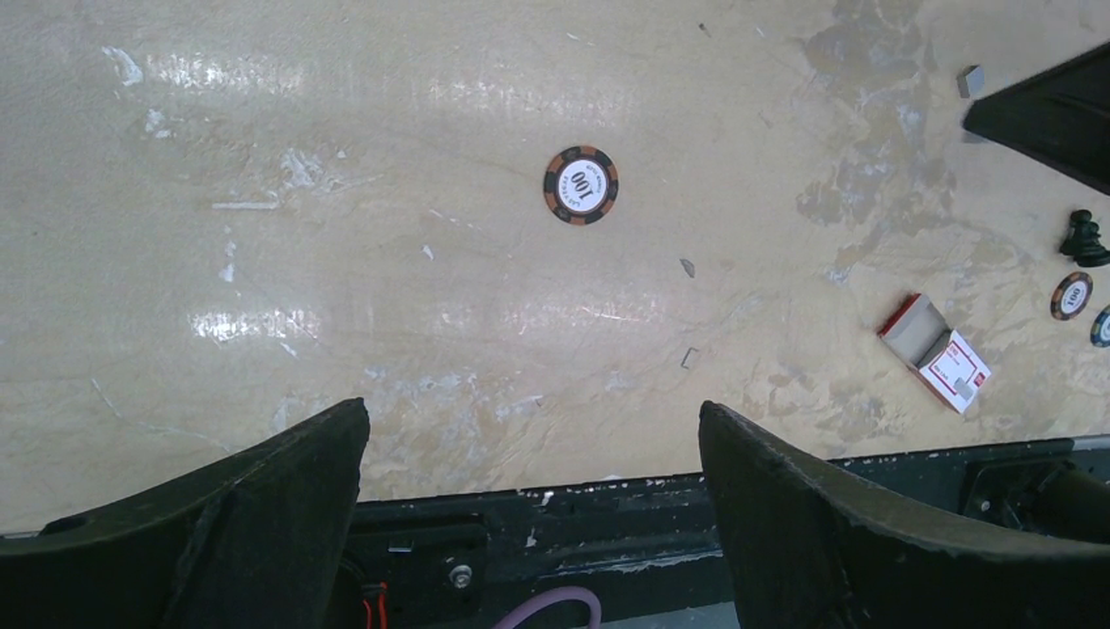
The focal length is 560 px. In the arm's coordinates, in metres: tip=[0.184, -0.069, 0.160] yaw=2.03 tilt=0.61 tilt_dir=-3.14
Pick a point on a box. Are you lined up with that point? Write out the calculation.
Box: pixel (919, 334)
Spot straight below the gripper: (456, 281)
Offset right in the image ~ 0.323 m
Offset up in the image ~ -0.056 m
Image right, in the arm's axes = (cos(yaw), sin(yaw)) = (cos(2.03), sin(2.03)) = (-0.443, 0.896)
Image up, in the arm's axes = (-sin(yaw), cos(yaw)) = (-0.896, -0.443)
Move = offset right * image right + offset up * image up = 0.323 * (-0.443, 0.896) + (-0.056) * (-0.896, -0.443) = (-0.093, 0.314) m
New position = tip + move = (0.184, -0.069) + (-0.093, 0.314) = (0.091, 0.245) m
Distance to move = sqrt((-0.093)**2 + 0.314**2) = 0.327 m
Lined up (within 0.02 m)? 0.327 >= 0.02, so no
